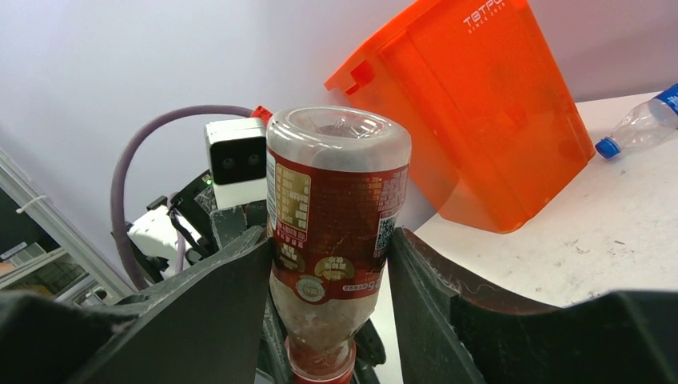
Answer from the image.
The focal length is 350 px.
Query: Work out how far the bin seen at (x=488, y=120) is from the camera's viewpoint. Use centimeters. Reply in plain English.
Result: Maybe 51.5 centimeters.
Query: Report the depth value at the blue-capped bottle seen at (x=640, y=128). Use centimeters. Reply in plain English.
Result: I'd say 52.8 centimeters.
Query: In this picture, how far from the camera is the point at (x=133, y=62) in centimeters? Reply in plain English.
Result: 66.6 centimeters from the camera.
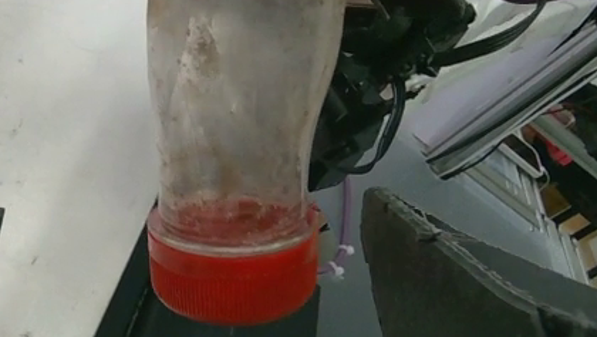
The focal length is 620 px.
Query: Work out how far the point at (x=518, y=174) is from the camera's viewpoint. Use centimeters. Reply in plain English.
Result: Maybe 107.0 centimeters.
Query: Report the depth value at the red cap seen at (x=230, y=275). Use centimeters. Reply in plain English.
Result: I'd say 12.5 centimeters.
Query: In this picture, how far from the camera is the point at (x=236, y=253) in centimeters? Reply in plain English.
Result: 12.4 centimeters from the camera.
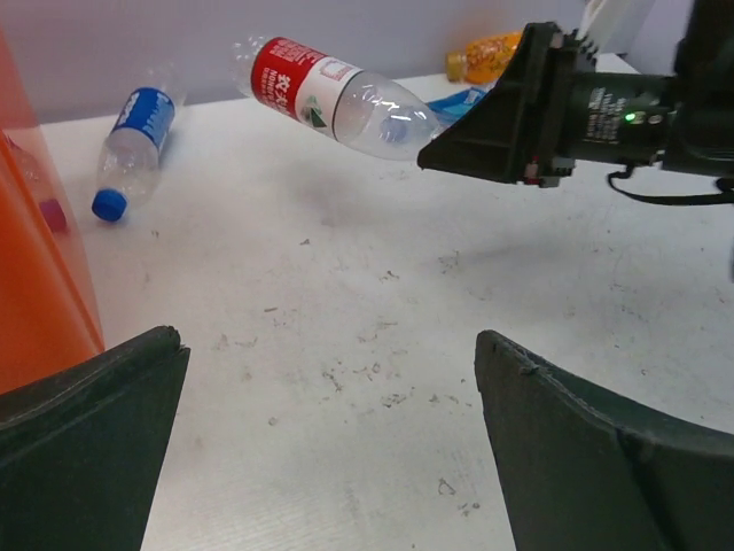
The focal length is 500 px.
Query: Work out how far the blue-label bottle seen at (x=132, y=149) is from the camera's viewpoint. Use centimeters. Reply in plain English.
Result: Maybe 52.0 centimeters.
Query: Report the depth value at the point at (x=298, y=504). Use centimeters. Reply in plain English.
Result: I'd say 35.5 centimeters.
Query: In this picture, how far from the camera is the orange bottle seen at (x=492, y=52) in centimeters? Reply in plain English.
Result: 72.4 centimeters from the camera.
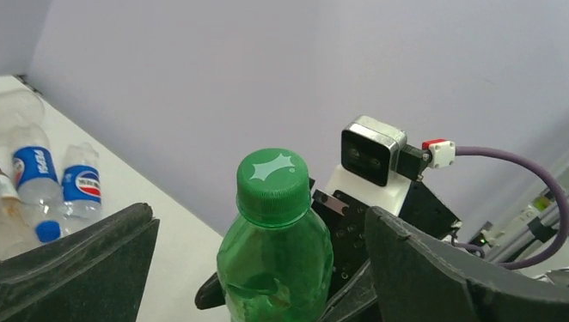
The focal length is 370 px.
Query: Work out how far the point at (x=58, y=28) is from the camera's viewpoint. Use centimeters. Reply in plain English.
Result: Maybe 79.0 centimeters.
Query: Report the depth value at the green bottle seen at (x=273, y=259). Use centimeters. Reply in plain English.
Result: I'd say 16.2 centimeters.
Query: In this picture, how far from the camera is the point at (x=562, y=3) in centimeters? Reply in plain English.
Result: 62.5 centimeters from the camera.
